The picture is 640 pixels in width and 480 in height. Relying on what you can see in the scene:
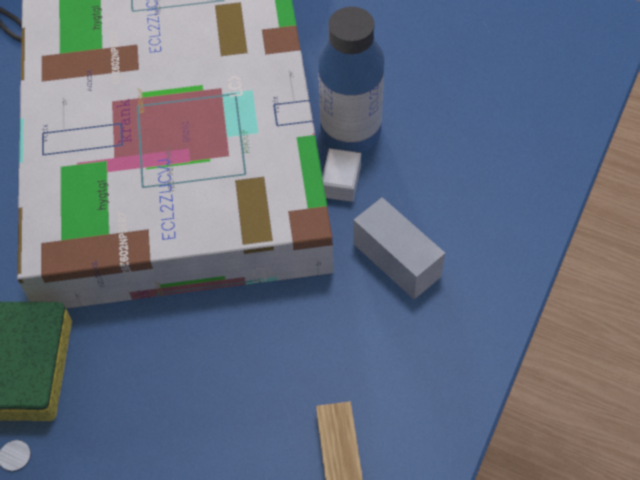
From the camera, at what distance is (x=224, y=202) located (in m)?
0.678

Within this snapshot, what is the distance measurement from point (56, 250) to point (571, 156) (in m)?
0.370

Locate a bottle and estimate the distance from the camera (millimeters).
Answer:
[351, 82], 686 millimeters

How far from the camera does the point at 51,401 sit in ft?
2.099

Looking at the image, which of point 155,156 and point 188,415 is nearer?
point 188,415

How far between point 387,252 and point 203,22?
23.1cm

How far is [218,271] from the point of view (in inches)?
26.71

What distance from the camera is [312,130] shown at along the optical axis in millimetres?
707

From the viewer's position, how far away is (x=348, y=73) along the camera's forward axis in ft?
2.238

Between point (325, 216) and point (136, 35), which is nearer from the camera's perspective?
point (325, 216)

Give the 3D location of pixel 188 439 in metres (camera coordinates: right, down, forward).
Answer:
(-0.082, 0.125, 0.643)

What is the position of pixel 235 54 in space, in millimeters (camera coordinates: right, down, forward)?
(-61, -135, 745)

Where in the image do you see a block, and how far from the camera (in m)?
[398,248], 0.675 m

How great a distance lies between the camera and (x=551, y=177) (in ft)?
2.425

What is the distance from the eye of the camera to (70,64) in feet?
2.439

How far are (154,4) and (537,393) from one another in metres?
0.825

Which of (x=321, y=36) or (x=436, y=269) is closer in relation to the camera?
(x=436, y=269)

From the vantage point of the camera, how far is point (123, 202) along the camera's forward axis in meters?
0.680

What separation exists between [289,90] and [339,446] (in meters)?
0.255
